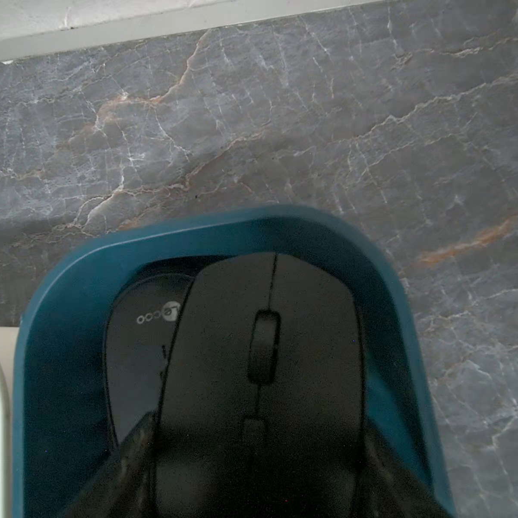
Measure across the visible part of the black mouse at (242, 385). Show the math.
True size ≈ 5.1 cm
Edge pixels: (164, 381), (364, 393)
Size in pixels = √((364 - 164)² + (393 - 381)²) = 200 px
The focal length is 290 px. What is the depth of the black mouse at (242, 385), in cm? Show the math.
Distance from the camera = focal length · true size / size in pixels = 290 · 5.1 / 200 = 7.4 cm
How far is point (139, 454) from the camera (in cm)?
6.5
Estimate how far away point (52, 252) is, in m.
0.202
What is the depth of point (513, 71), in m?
0.180
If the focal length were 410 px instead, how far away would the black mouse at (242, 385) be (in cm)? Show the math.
Distance from the camera = focal length · true size / size in pixels = 410 · 5.1 / 200 = 10.5 cm
